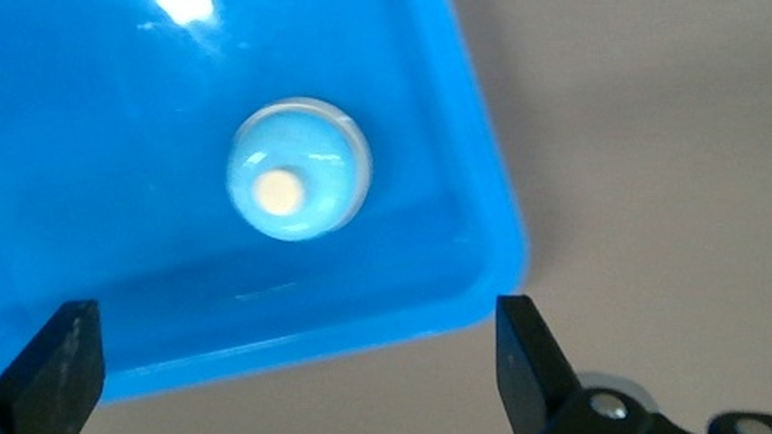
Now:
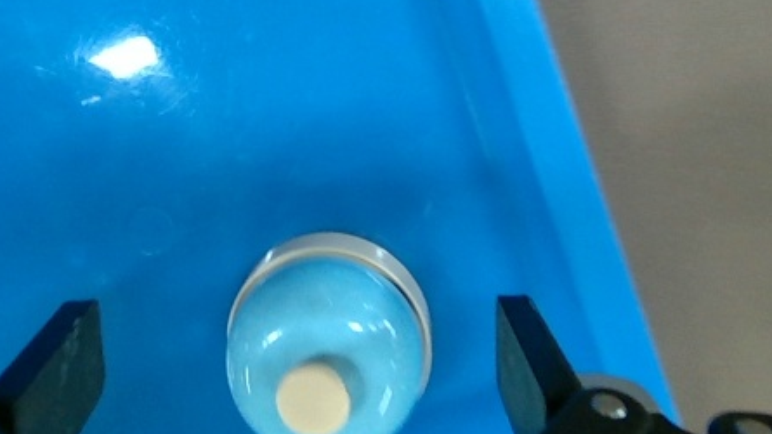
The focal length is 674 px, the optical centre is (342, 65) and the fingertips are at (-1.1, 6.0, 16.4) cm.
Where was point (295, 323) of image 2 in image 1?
[270, 147]
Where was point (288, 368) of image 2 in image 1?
[262, 172]
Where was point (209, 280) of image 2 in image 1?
[222, 126]
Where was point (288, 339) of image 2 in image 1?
[264, 156]
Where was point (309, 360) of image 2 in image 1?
[276, 168]
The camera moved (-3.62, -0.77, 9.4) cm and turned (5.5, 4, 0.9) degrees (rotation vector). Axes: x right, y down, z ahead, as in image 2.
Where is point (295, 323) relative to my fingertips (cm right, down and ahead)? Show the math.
Match in image 1: (270, 147)
Lens distortion: small
With the camera's turn undone = (270, 147) rotated by (-5.5, -4, -0.9) degrees = (222, 216)
Shift in y = 216 - 323 = -107 px
Pixels from centre = 216 - 65 = 151 px
Depth = (focal length * move down - pixels from centre * move ahead) / shift = (674 * (-0.77) - 151 * 9.4) / (-107) = (-518.98 - 1419.4) / (-107) = -1938.38 / (-107) = 18.1 cm
Right of the camera = (x - centre x) * depth / focal length = (295 - 342) * 18.1 / 674 = -1.3 cm
Down from the camera = (y - centre y) * depth / focal length = (323 - 65) * 18.1 / 674 = 6.9 cm
Offset = (right, down, depth) - fingertips = (-1.3, 6.9, 18.1) - (-1.1, 6.0, 16.4) = (-0.2, 0.9, 1.7) cm
Between the fingers? no
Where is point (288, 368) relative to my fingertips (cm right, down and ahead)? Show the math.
Match in image 1: (262, 172)
Lens distortion: small
With the camera's turn undone = (262, 172) rotated by (-5.5, -4, -0.9) degrees = (214, 243)
Shift in y = 243 - 368 = -125 px
Pixels from centre = 243 - 65 = 178 px
Depth = (focal length * move down - pixels from centre * move ahead) / shift = (674 * (-0.77) - 178 * 9.4) / (-125) = (-518.98 - 1673.2) / (-125) = -2192.18 / (-125) = 17.5 cm
Right of the camera = (x - centre x) * depth / focal length = (288 - 342) * 17.5 / 674 = -1.4 cm
Down from the camera = (y - centre y) * depth / focal length = (368 - 65) * 17.5 / 674 = 7.9 cm
Offset = (right, down, depth) - fingertips = (-1.4, 7.9, 17.5) - (-1.1, 6.0, 16.4) = (-0.3, 1.9, 1.1) cm
Between the fingers? no
